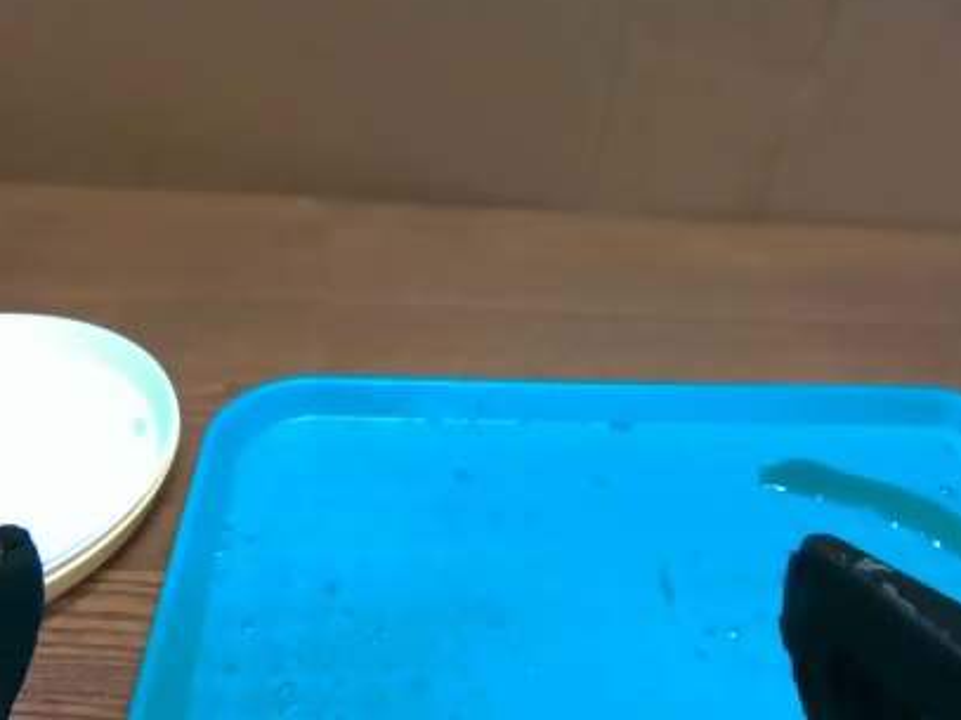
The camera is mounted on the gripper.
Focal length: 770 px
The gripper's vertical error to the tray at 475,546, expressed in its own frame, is 15.4cm down.
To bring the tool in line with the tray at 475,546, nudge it right.
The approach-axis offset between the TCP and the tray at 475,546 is 16.3cm.
